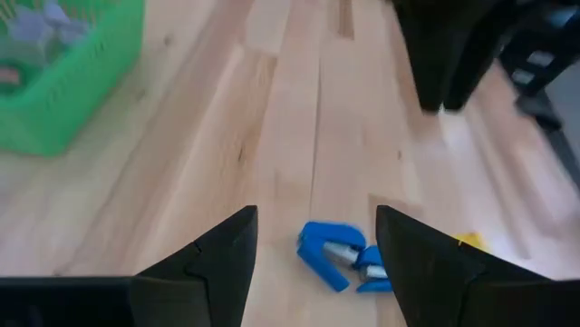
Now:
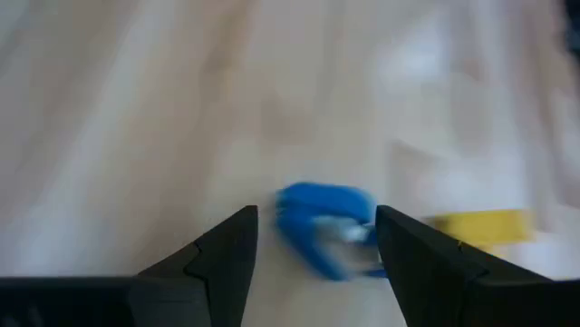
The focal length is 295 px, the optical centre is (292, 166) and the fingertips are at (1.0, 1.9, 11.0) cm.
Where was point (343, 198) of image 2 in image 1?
[341, 230]
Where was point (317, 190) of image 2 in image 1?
[323, 225]
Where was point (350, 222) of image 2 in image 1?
[348, 248]
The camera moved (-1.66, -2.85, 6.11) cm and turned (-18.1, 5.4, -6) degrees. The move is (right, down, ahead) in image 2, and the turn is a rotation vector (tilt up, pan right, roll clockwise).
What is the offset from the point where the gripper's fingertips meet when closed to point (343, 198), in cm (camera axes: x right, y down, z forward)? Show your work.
In image 1: (341, 230)
Lens distortion: small
Without the rotation = (341, 230) rotated by (18.1, -5.4, 6) degrees = (310, 139)
Parallax in y = 139 - 198 = -59 px
Pixels from centre = 139 - 166 = -27 px
Depth = (focal length · move down - pixels from centre · move ahead) / parallax = (295 · (-2.85) - (-27) · 6.11) / (-59) = (-840.75 - (-164.97)) / (-59) = -675.78 / (-59) = 11.5 cm
Right of the camera = (x - centre x) · depth / focal length = (343 - 292) · 11.5 / 295 = 2.0 cm
Down from the camera = (y - centre y) · depth / focal length = (198 - 166) · 11.5 / 295 = 1.2 cm
Offset = (right, down, depth) - fingertips = (2.0, 1.2, 11.5) - (1.0, 1.9, 11.0) = (1.0, -0.7, 0.5) cm
Between the fingers? maybe
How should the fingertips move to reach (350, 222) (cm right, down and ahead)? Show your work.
In image 1: (348, 248)
Lens distortion: small
Without the rotation = (348, 248) rotated by (18.1, -5.4, 6) degrees = (314, 156)
Parallax in y = 156 - 222 = -66 px
Pixels from centre = 156 - 166 = -10 px
Depth = (focal length · move down - pixels from centre · move ahead) / parallax = (295 · (-2.85) - (-10) · 6.11) / (-66) = (-840.75 - (-61.1)) / (-66) = -779.65 / (-66) = 11.8 cm
Right of the camera = (x - centre x) · depth / focal length = (350 - 292) · 11.8 / 295 = 2.3 cm
Down from the camera = (y - centre y) · depth / focal length = (222 - 166) · 11.8 / 295 = 2.2 cm
Offset = (right, down, depth) - fingertips = (2.3, 2.2, 11.8) - (1.0, 1.9, 11.0) = (1.3, 0.3, 0.8) cm
Between the fingers? maybe
